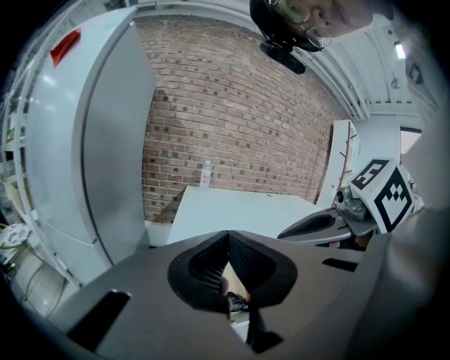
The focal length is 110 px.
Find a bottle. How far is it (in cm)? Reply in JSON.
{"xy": [205, 179], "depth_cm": 71.6}
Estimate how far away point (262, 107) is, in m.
0.789
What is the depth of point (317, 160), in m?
1.151
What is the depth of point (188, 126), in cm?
69.3
